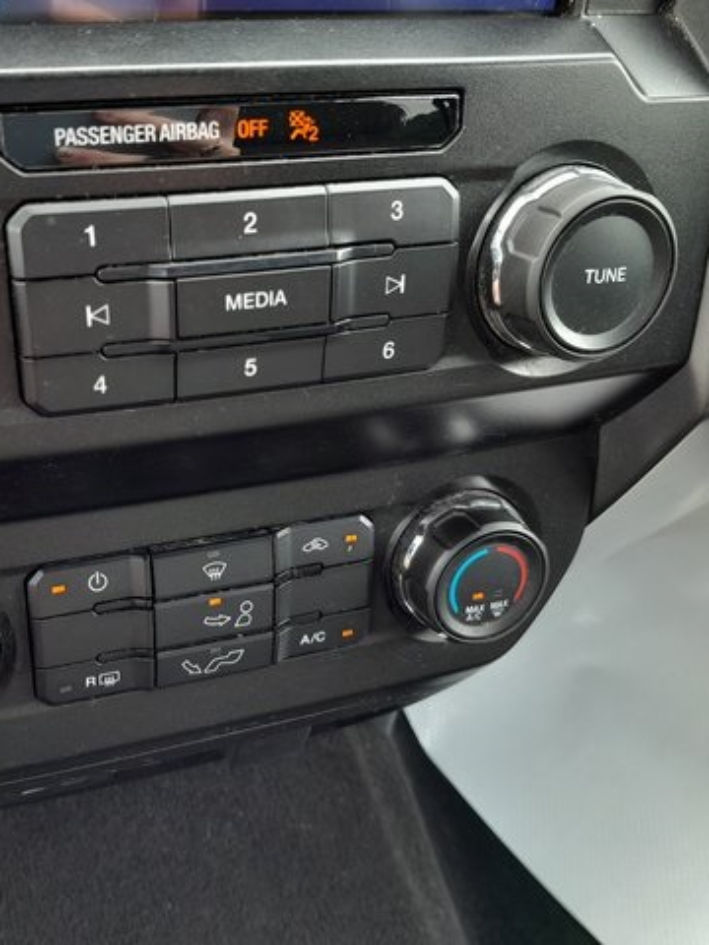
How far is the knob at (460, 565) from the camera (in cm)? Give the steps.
Edge pixels: (390, 565), (549, 565)
Real size: about 5.0 cm
Size in pixels = 549 - 390 = 159 px
Focal length: about 980 px
Depth = focal length * real size / size in pixels = 980 * 5.0 / 159 = 30.8 cm
